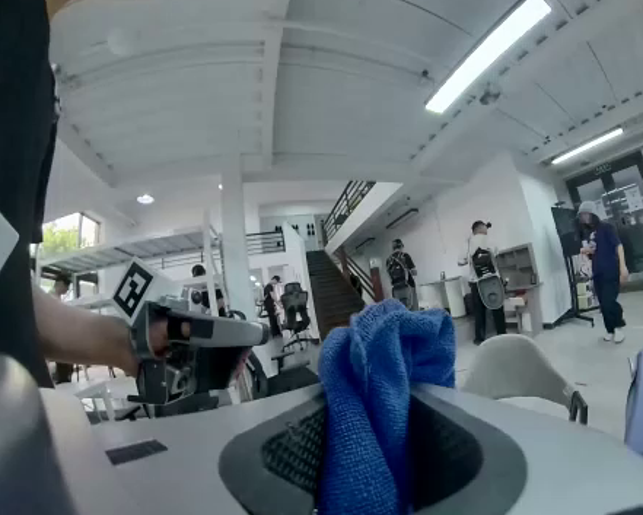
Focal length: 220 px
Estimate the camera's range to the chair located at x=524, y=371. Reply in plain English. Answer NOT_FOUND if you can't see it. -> 59 cm, roughly.
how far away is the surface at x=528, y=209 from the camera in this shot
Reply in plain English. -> Its depth is about 234 cm.
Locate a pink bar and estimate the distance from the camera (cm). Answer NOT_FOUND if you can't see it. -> NOT_FOUND
